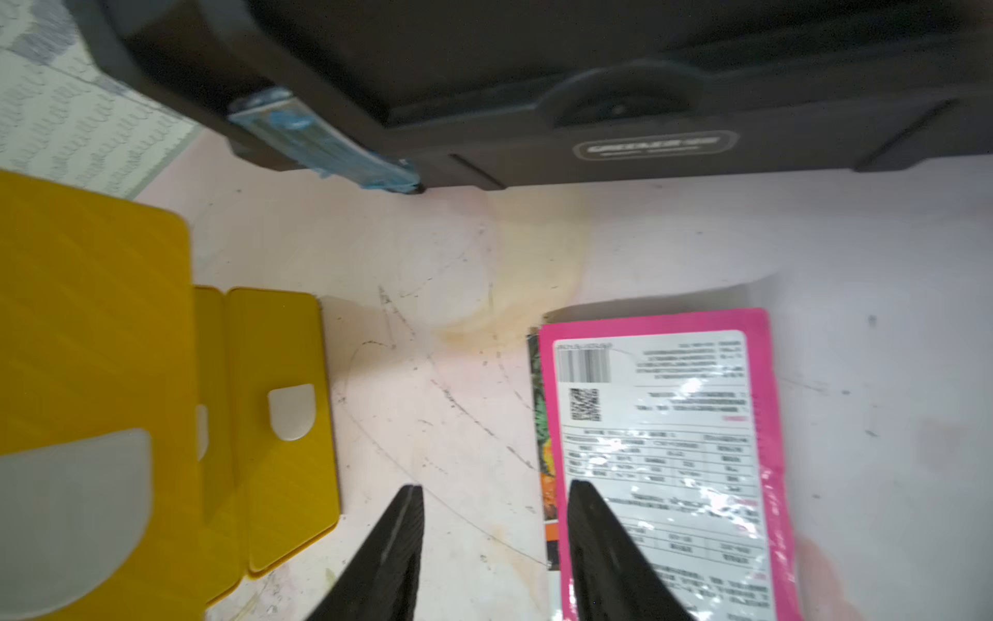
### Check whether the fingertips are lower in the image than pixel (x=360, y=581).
No.

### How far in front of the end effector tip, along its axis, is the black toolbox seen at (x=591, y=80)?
5.3 cm.

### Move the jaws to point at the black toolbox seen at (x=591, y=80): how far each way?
2.8 cm to the right, then 9.7 cm up.

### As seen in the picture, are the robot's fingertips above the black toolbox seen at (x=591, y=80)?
No.

